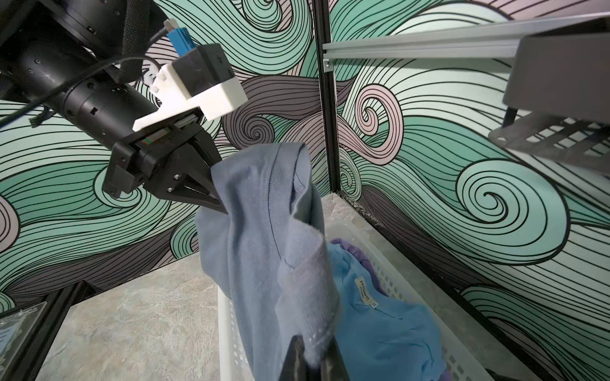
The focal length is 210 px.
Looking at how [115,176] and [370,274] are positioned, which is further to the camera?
[370,274]

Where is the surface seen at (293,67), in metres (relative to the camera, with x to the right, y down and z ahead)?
(-0.036, -0.280, 0.528)

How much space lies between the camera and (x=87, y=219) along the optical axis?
1.579 feet

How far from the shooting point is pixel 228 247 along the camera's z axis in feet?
0.721

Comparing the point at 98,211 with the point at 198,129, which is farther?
the point at 98,211

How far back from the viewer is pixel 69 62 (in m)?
0.168

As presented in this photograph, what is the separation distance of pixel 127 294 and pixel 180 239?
0.514ft

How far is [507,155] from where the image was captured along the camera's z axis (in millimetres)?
286

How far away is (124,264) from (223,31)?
0.591 m

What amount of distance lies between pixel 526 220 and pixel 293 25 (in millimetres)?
549

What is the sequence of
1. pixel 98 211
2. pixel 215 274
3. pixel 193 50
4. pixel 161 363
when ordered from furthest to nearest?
pixel 98 211 > pixel 161 363 > pixel 215 274 > pixel 193 50

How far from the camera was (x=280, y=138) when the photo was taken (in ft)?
1.960

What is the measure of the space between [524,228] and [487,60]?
0.720ft

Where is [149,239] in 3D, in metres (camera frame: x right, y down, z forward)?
(-0.416, 0.122, 0.560)

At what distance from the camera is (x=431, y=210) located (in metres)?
0.437

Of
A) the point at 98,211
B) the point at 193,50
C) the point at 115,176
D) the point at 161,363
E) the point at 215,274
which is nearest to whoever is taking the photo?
the point at 193,50

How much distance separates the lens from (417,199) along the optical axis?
1.513ft

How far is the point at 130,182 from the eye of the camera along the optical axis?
0.191 metres

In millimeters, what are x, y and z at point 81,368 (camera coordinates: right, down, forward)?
(-402, 296, 379)

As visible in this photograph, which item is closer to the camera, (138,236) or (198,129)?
(198,129)

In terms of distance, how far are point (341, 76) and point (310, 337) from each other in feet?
1.828

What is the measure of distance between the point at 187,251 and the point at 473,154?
2.327 feet

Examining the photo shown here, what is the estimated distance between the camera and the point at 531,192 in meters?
0.278
